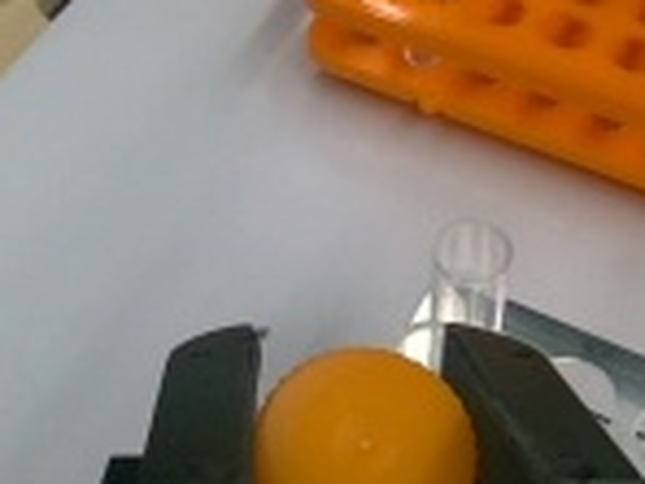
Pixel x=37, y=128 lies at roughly 34 cm from the camera.
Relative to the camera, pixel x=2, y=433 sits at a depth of 27 cm.
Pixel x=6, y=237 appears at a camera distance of 32 cm.
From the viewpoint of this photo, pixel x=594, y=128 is 32 cm away.
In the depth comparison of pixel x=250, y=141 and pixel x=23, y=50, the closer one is pixel x=250, y=141.
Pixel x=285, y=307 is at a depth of 30 cm.
